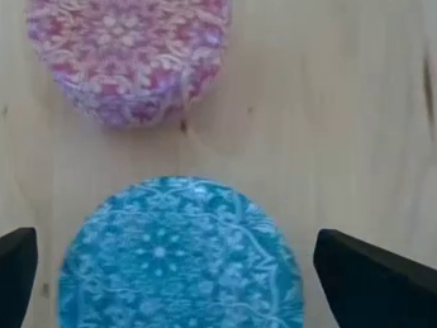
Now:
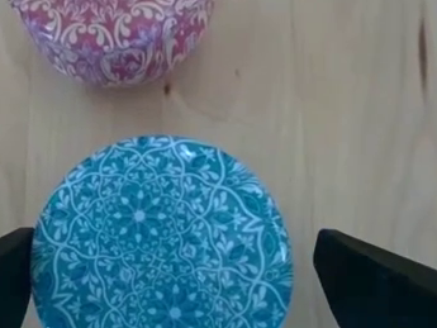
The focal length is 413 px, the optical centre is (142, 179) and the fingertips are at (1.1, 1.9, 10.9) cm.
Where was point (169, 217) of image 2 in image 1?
[187, 254]
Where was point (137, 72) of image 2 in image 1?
[155, 115]
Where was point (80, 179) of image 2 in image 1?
[105, 216]
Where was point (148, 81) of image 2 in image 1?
[166, 122]
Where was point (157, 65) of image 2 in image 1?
[175, 108]
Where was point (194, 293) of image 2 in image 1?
[210, 326]
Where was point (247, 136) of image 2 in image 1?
[260, 169]
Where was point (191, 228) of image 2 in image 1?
[208, 265]
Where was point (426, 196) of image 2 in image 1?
[436, 220]
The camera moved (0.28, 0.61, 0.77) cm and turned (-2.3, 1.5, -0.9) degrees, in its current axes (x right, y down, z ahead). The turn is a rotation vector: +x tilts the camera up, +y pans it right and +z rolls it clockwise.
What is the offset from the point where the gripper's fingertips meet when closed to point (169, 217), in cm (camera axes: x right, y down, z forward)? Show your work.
Same point in image 1: (187, 254)
Lens distortion: small
With the camera's turn undone = (187, 254) rotated by (2.3, -1.5, 0.9) degrees = (175, 237)
Shift in y = 237 − 217 = 20 px
Pixels from centre = 237 − 179 = 58 px
Depth = (focal length × move down − pixels from centre × move ahead) / shift = (413 × 0.61 − 58 × 0.77) / 20 = (251.93 − 44.66) / 20 = 207.27 / 20 = 10.4 cm
Right of the camera = (x − centre x) × depth / focal length = (169 − 142) × 10.4 / 413 = 0.7 cm
Down from the camera = (y − centre y) × depth / focal length = (217 − 179) × 10.4 / 413 = 1.0 cm
From the fingertips = (right, down, depth) − fingertips = (0.7, 1.0, 10.4) − (1.1, 1.9, 10.9) = (-0.4, -0.9, -0.5) cm
Between the fingers? maybe
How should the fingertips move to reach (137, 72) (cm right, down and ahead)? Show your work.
Same point in image 1: (155, 115)
Lens distortion: small
With the camera's turn undone = (155, 115) rotated by (2.3, -1.5, 0.9) degrees = (145, 98)
Shift in y = 98 − 72 = 26 px
Pixels from centre = 98 − 179 = -81 px
Depth = (focal length × move down − pixels from centre × move ahead) / shift = (413 × 0.61 − (-81) × 0.77) / 26 = (251.93 − (-62.37)) / 26 = 314.3 / 26 = 12.1 cm
Right of the camera = (x − centre x) × depth / focal length = (137 − 142) × 12.1 / 413 = -0.1 cm
Down from the camera = (y − centre y) × depth / focal length = (72 − 179) × 12.1 / 413 = -3.1 cm
From the fingertips = (right, down, depth) − fingertips = (-0.1, -3.1, 12.1) − (1.1, 1.9, 10.9) = (-1.2, -5.0, 1.2) cm
Between the fingers? no
